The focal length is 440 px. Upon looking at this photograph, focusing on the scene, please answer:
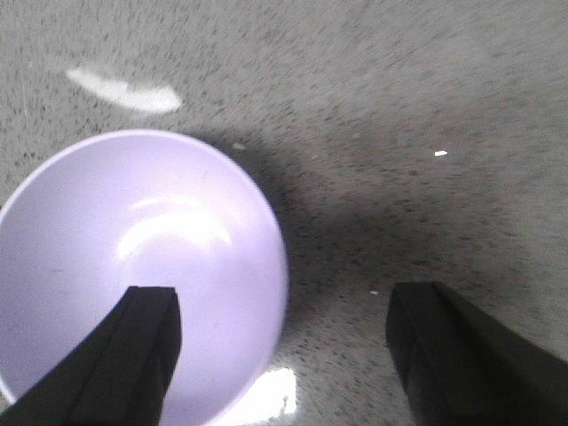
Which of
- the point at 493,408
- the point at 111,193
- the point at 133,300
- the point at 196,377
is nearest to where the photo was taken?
the point at 493,408

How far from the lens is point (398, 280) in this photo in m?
0.231

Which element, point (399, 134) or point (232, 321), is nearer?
point (232, 321)

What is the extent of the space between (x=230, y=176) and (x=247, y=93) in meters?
0.077

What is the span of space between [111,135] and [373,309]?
0.504 ft

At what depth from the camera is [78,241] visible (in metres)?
0.220

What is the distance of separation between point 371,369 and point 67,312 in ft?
0.493

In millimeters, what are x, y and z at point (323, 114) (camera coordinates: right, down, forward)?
(22, -48, 250)

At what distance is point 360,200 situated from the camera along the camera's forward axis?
23.9 cm

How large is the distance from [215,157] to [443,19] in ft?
0.527

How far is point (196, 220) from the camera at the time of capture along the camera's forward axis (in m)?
0.225

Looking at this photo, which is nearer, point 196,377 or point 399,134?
point 196,377

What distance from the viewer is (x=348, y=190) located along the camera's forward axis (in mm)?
240

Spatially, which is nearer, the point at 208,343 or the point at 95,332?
the point at 95,332

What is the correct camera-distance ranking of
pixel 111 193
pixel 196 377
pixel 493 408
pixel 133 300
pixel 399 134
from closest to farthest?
pixel 493 408 < pixel 133 300 < pixel 196 377 < pixel 111 193 < pixel 399 134

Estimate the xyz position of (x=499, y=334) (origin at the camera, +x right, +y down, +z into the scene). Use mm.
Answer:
(41, 26, 84)

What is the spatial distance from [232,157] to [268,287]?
89 mm

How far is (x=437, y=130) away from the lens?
243mm

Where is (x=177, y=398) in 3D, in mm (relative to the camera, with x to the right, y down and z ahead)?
(-46, 86, 191)

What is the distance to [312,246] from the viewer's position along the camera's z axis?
0.236 meters

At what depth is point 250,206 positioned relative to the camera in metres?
0.196

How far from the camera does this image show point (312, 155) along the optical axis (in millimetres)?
246
